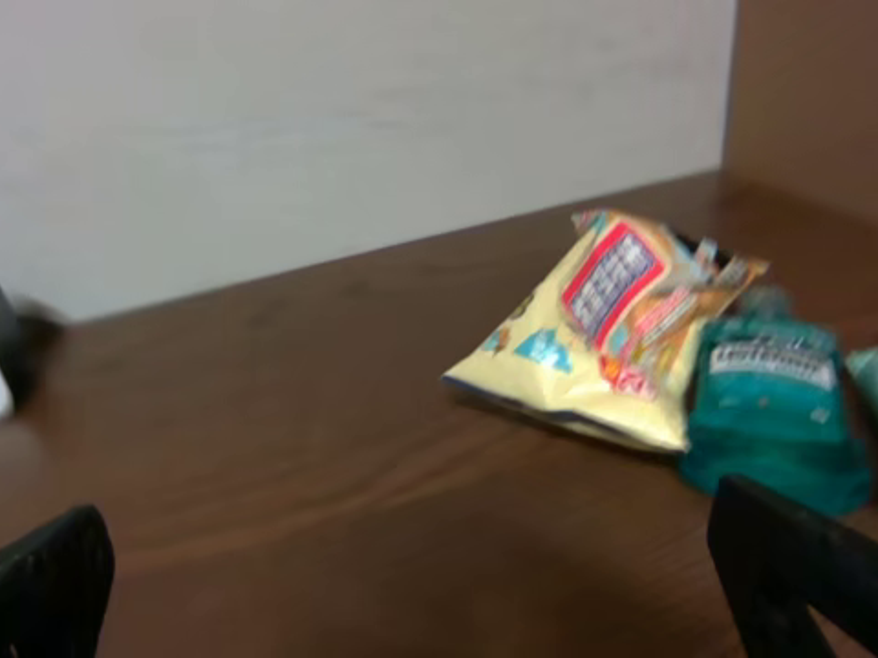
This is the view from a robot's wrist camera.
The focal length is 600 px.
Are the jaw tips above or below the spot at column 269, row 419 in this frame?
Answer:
below
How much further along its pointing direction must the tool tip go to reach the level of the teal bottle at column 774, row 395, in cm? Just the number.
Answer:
19.2
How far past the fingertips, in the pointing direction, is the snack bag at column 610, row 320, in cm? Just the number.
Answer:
26.2
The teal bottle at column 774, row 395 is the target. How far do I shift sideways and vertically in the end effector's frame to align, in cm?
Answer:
right: 19.7, down: 8.8
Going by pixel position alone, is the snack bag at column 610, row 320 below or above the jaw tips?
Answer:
above
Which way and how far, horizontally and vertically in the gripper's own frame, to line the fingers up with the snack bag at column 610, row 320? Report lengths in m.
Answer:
right: 0.132, down: 0.076
